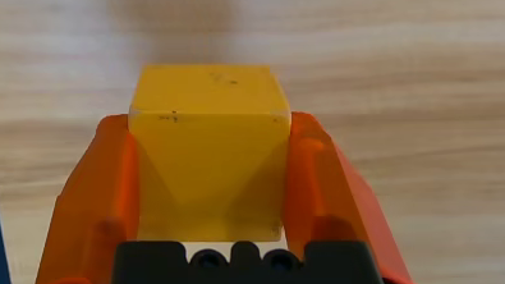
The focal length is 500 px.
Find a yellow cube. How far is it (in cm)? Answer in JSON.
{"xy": [209, 126], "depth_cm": 13.1}
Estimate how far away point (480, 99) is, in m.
0.225
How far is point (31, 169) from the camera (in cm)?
21.9
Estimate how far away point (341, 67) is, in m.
0.212
